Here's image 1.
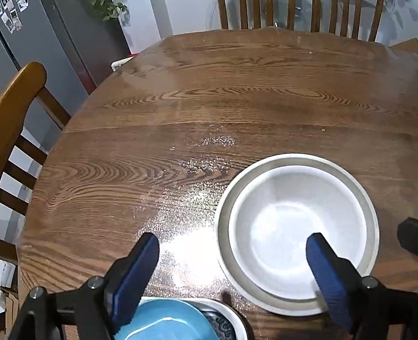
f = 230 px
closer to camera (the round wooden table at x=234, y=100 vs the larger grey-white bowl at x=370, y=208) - The larger grey-white bowl
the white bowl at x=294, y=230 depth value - 21 centimetres
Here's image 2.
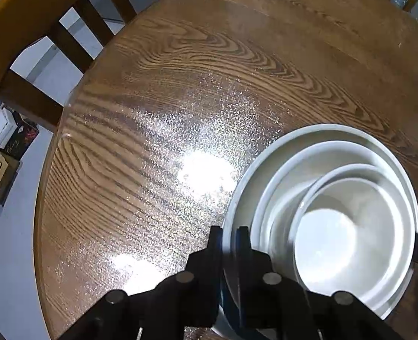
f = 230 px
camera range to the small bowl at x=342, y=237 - 13 centimetres
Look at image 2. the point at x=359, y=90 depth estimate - 21 centimetres
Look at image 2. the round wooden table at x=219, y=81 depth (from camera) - 21 centimetres
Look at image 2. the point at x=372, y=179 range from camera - 11 centimetres
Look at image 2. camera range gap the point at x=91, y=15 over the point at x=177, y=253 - 9 centimetres
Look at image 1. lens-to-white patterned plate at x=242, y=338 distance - 15 centimetres
